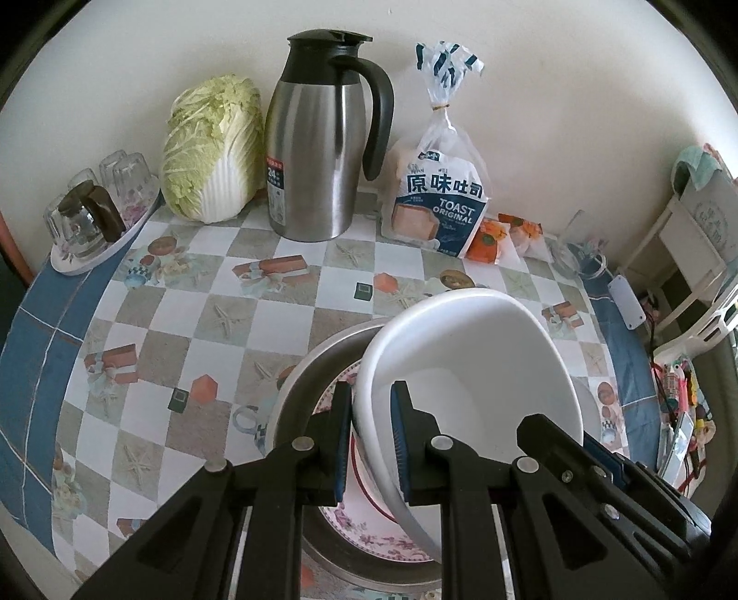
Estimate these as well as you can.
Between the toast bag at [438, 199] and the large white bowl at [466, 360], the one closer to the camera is the large white bowl.
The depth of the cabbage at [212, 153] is twenty-five centimetres.
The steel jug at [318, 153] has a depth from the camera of twenty-seven centimetres.
